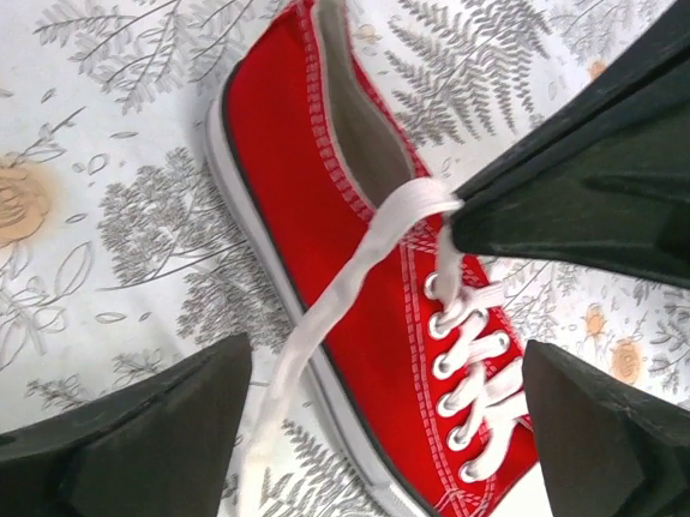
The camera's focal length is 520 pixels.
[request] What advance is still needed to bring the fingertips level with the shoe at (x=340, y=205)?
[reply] About 5 centimeters.
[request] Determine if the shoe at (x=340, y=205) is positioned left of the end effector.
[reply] yes
